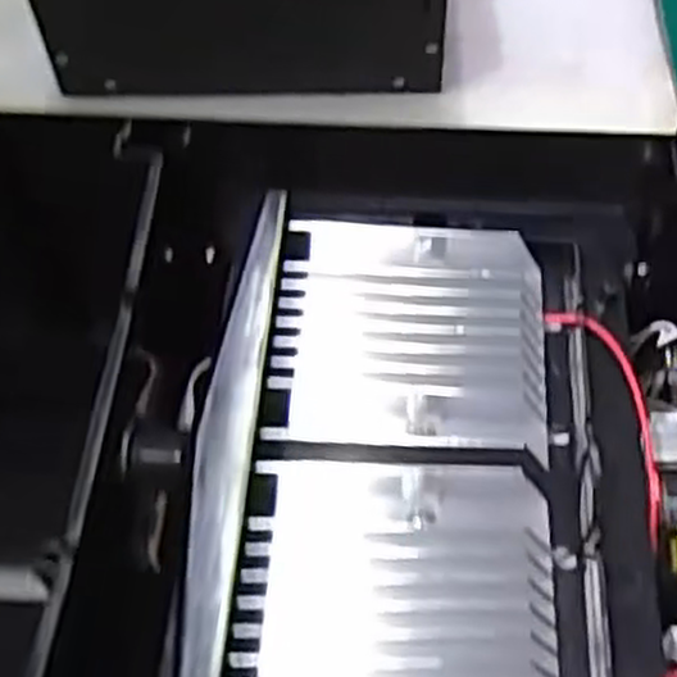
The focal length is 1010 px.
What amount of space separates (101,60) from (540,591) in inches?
12.63

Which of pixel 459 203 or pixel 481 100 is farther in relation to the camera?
pixel 481 100

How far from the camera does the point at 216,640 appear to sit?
0.23m

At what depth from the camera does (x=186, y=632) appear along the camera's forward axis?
0.750 ft

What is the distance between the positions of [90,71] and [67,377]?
6.01 inches

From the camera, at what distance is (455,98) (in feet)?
1.55

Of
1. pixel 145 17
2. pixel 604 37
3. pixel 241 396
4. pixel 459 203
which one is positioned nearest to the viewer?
pixel 241 396

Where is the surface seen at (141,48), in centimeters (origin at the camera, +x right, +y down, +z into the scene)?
(-8.7, -13.0, 44.7)

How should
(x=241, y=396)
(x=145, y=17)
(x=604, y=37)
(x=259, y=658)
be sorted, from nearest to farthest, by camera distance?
(x=259, y=658) → (x=241, y=396) → (x=145, y=17) → (x=604, y=37)

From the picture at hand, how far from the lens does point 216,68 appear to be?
0.46m

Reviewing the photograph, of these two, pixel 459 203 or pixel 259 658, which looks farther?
pixel 459 203

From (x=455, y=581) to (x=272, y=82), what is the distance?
0.29 m

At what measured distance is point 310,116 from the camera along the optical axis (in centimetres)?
47.7

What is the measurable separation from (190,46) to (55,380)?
6.20 inches

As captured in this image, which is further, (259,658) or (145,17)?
(145,17)

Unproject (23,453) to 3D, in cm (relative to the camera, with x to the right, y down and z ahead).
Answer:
(-11.9, 4.3, 40.7)

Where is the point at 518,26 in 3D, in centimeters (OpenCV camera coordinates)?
(9.1, -15.8, 49.0)

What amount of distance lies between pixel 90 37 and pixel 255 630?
11.75 inches

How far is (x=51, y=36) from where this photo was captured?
0.44 meters

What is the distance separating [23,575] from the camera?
0.36 metres

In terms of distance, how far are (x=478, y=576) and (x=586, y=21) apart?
1.116ft

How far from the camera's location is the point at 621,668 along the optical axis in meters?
0.24

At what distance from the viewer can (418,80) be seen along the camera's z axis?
1.521 ft
